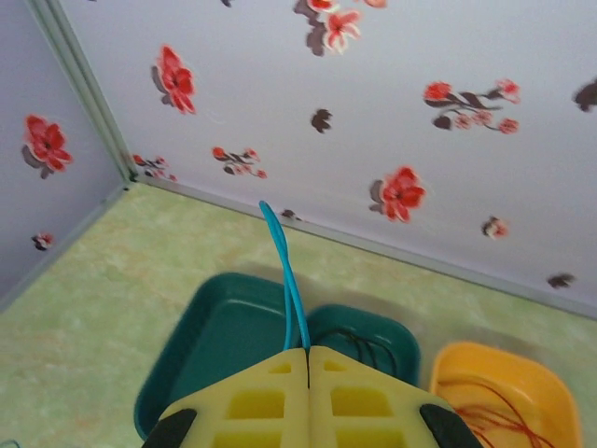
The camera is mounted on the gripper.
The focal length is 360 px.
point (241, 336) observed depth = 55.5 cm
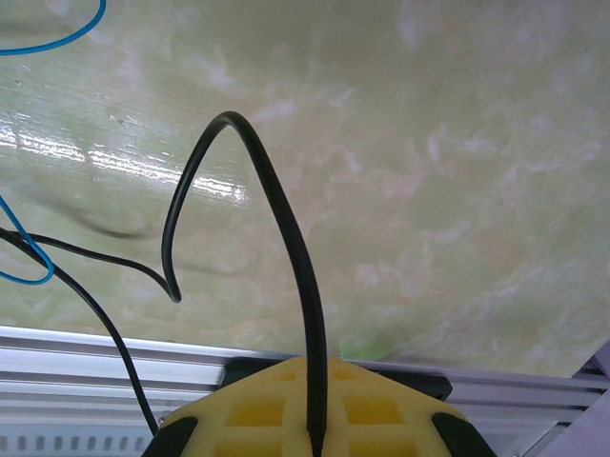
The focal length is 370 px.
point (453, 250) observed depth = 24.7 cm
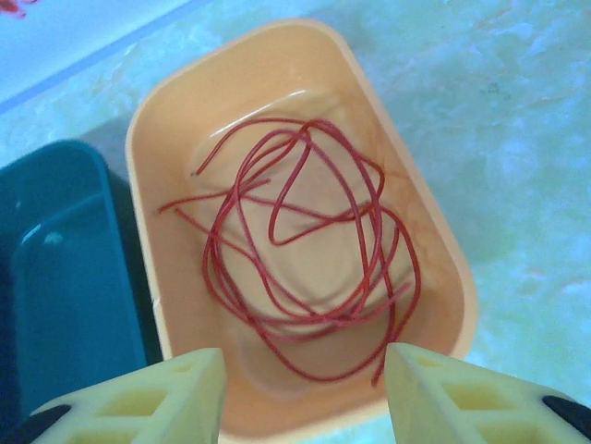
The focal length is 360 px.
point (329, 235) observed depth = 25.4 cm
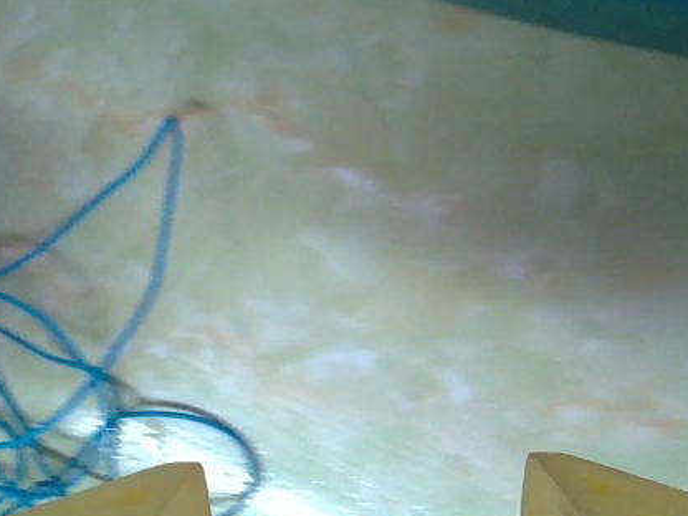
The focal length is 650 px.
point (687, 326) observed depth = 17.7 cm
